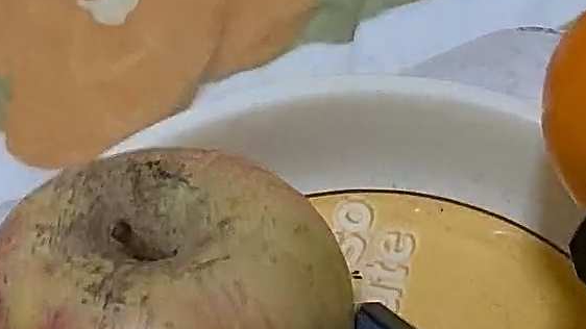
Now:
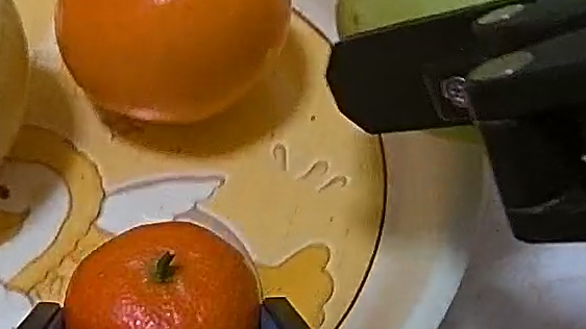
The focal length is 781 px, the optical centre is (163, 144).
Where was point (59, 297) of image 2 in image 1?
out of view
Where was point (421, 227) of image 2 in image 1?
out of view
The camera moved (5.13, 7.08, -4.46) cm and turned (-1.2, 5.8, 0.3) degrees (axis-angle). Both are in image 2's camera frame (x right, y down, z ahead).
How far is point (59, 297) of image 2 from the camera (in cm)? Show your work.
In image 1: out of view, so can't triangulate
Depth by eye ≈ 18.6 cm
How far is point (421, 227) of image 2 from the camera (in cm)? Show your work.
In image 1: out of view, so can't triangulate
Depth by eye ≈ 17.1 cm
